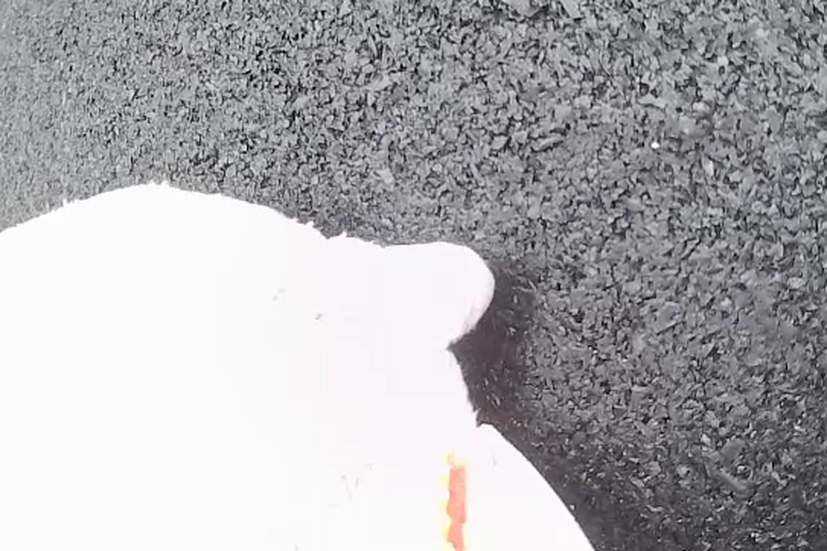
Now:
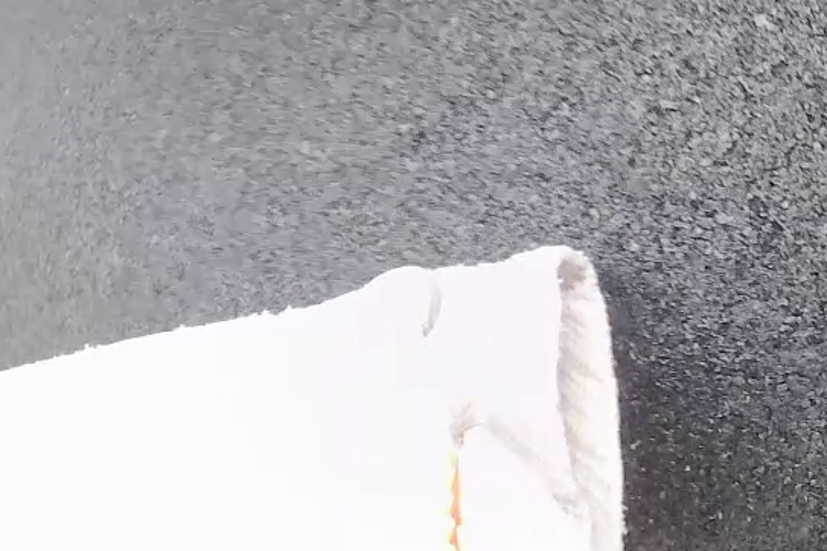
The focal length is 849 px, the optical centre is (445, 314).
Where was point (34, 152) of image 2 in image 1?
out of view
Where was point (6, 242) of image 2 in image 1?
out of view
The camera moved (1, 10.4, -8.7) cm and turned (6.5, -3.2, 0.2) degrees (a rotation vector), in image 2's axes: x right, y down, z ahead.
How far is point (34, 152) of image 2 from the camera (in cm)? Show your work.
Match in image 1: out of view, so can't triangulate
Depth ≈ 33.0 cm
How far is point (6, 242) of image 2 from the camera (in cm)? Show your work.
Match in image 1: out of view, so can't triangulate
Depth ≈ 34.3 cm
